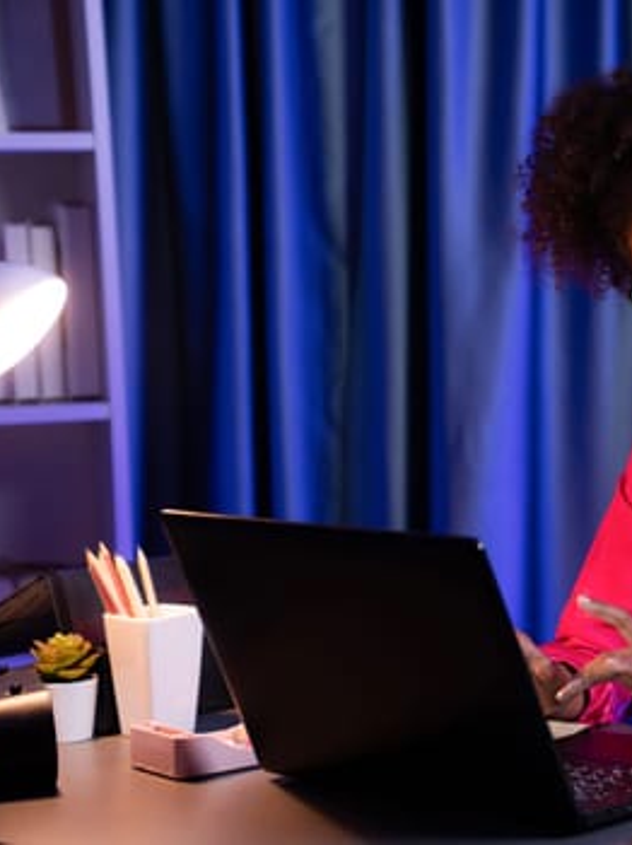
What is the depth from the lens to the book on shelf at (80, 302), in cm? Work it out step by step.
Edges: (72, 203), (87, 399)
Actual size across the view ≈ 24.3 cm
Apparent size = √((87 − 72)² + (399 − 203)²) = 197 px
Focal length ≈ 3570 px
Distance = focal length × actual size / apparent size = 3570 × 24.3 / 197 = 440.4 cm
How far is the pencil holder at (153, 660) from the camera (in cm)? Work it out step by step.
Edges: (165, 603), (165, 726)
Actual size across the view ≈ 11.6 cm
Apparent size = 726 − 603 = 123 px
Distance = focal length × actual size / apparent size = 3570 × 11.6 / 123 = 336.7 cm
